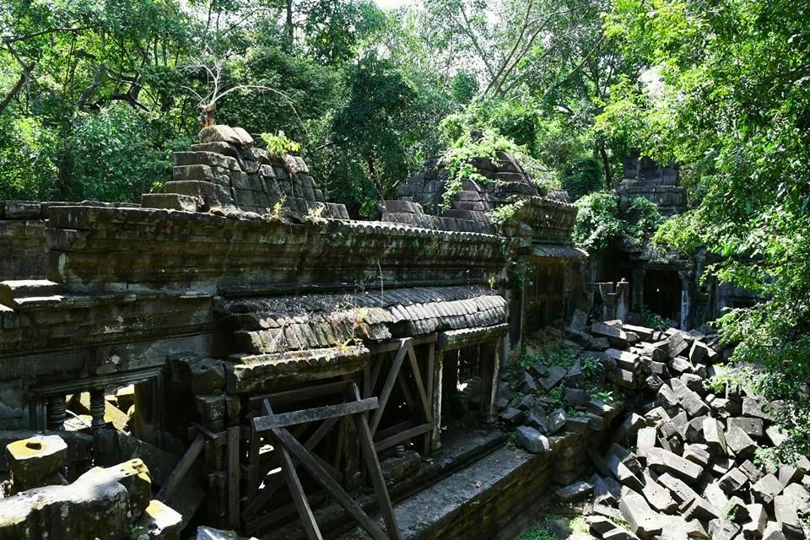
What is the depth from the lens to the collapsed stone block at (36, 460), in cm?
267.8
